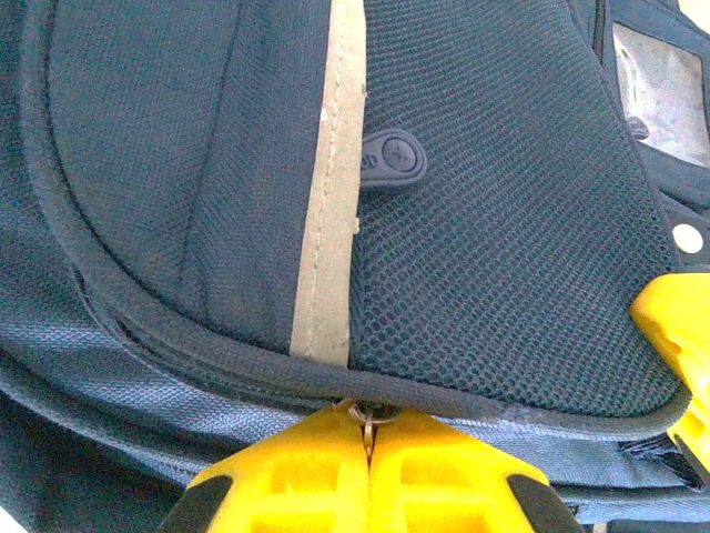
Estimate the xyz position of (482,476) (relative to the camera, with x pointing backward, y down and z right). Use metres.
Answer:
(-0.062, 0.030, 0.018)

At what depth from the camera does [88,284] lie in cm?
8.1

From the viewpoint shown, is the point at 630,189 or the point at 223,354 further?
the point at 630,189

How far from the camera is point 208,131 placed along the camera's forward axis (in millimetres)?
96

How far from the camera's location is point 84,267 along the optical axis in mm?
79

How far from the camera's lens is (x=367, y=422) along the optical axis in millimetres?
80

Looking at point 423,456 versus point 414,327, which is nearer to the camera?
point 423,456

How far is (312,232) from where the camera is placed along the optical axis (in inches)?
3.55

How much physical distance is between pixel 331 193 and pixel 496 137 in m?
0.056

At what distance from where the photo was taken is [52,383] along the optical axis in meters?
0.094

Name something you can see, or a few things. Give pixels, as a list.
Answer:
- small metal zipper ring (368,416)
- mesh pocket (499,221)

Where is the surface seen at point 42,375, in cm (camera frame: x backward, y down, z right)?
(-9.4, 2.4, -6.9)

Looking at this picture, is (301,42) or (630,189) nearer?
(301,42)

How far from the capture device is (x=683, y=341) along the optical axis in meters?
0.098

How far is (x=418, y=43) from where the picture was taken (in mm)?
118

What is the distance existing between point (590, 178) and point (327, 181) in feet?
0.275

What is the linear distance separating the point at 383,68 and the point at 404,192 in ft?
0.113

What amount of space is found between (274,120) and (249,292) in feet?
0.128
